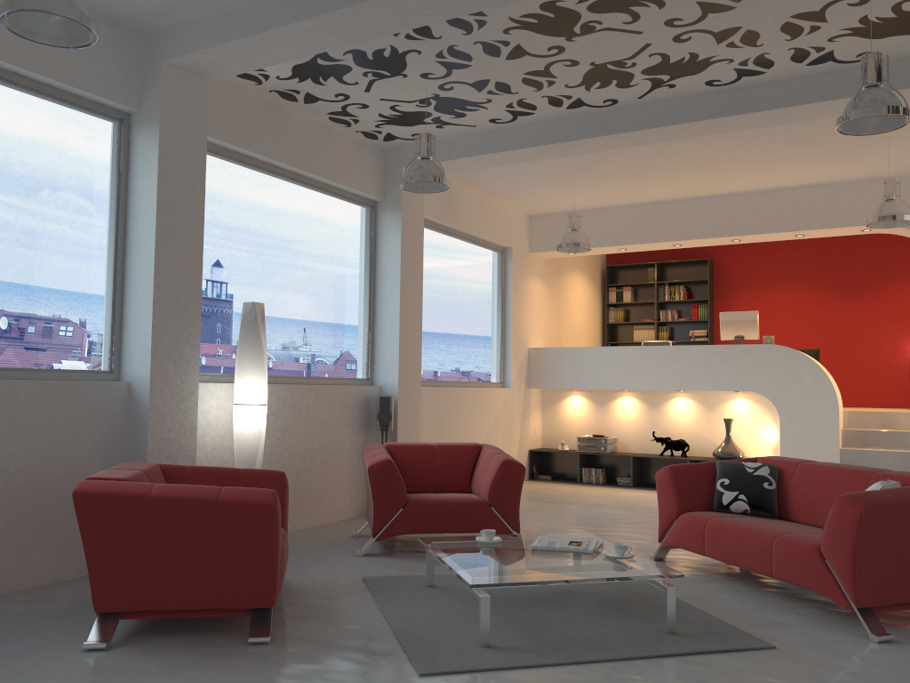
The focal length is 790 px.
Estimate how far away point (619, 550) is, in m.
4.212
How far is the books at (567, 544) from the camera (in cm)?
447.4
